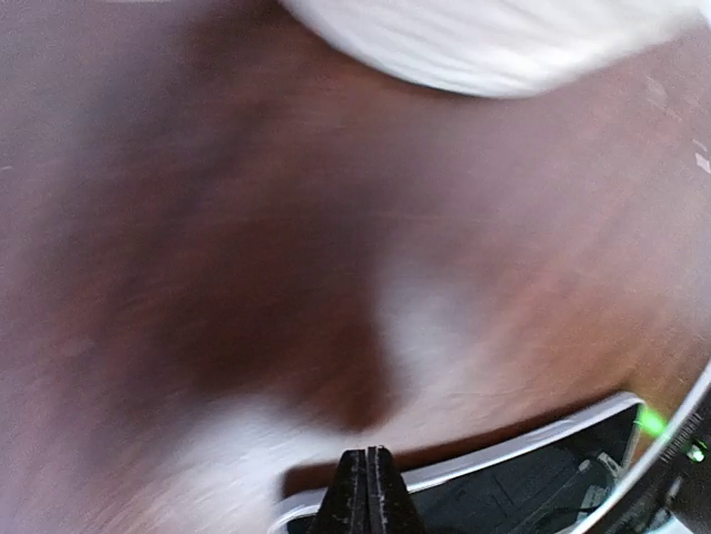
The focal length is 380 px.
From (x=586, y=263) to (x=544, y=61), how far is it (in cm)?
6.4

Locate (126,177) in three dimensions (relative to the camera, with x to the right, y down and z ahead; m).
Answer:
(-0.060, -0.022, 0.082)

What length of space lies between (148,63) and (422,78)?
0.07 meters

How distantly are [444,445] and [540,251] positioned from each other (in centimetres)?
6.9

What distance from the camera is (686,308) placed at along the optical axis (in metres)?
0.12

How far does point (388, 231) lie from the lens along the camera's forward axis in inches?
3.77

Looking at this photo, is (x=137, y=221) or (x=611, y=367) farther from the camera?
(x=611, y=367)

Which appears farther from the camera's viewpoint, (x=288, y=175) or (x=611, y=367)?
(x=611, y=367)

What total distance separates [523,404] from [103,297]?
0.443 feet

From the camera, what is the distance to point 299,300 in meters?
0.10

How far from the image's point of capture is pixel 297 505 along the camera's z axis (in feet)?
0.36

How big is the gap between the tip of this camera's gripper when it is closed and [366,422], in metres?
0.02

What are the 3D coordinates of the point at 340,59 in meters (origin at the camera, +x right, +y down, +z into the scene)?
(-0.005, -0.051, 0.085)

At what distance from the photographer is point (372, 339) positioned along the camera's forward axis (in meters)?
0.10

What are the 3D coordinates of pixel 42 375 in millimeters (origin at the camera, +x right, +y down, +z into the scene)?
(-102, 36, 87)

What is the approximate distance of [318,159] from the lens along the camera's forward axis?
89 millimetres

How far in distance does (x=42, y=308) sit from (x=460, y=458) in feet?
0.47

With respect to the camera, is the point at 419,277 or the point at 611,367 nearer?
the point at 419,277

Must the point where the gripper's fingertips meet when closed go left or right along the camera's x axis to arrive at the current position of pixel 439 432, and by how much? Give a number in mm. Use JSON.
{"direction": "right", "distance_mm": 23}

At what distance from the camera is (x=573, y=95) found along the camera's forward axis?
0.10 metres

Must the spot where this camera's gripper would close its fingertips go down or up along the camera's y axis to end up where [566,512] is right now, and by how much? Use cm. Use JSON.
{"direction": "down", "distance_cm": 5.9}

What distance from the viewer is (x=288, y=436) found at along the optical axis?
10.3 cm

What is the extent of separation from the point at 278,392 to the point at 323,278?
0.115ft

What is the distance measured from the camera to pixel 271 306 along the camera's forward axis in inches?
3.73

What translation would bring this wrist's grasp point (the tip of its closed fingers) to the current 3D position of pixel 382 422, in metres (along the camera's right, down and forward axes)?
(0.005, -0.007, 0.015)
